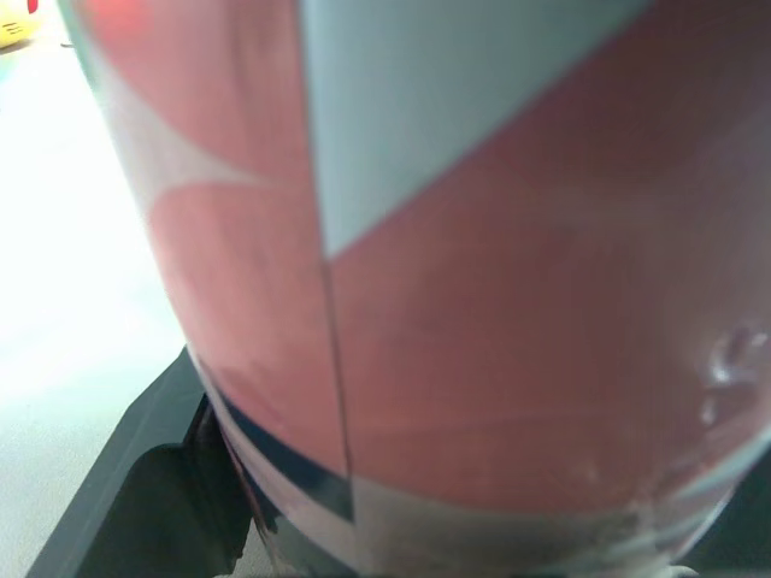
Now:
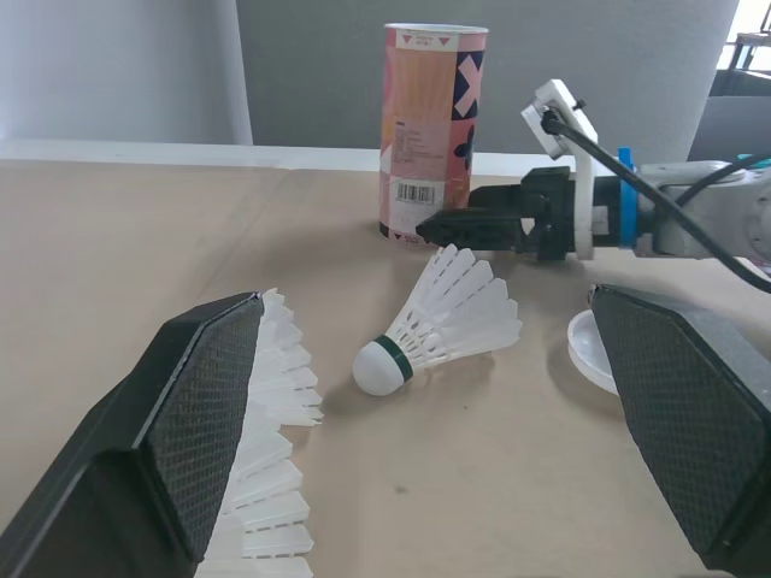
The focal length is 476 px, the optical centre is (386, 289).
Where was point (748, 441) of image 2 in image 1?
on the gripper
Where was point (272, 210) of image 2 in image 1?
out of view
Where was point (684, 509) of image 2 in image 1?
on the gripper
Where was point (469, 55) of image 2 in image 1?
out of view
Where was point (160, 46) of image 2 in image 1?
out of view
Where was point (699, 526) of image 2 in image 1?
on the gripper
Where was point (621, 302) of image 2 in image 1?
on the gripper
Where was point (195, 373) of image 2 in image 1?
on the gripper
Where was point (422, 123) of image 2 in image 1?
out of view
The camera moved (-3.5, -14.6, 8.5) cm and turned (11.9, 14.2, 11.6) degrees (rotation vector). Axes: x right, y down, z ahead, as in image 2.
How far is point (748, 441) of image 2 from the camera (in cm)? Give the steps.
Match in image 1: it moves with the camera, so can't triangulate
Depth ≈ 5.8 cm
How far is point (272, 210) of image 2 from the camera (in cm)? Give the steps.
Match in image 1: out of view, so can't triangulate
Depth ≈ 42.5 cm
